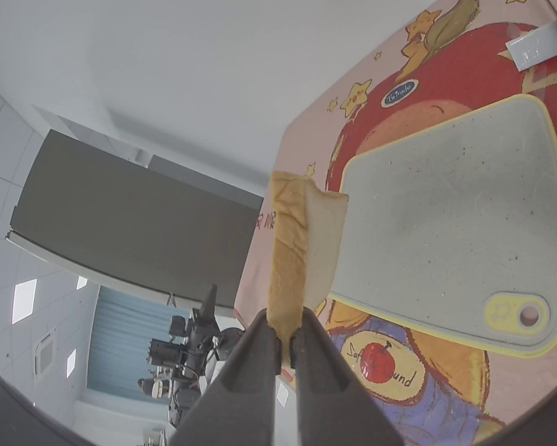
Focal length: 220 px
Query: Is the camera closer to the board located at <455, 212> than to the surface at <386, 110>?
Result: Yep.
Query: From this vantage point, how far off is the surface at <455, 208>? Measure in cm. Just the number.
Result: 15
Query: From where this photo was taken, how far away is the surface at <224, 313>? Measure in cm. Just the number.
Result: 92
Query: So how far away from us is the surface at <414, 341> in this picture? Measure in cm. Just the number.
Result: 15
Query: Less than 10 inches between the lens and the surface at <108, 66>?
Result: Nope.
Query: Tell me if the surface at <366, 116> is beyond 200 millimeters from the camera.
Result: Yep.
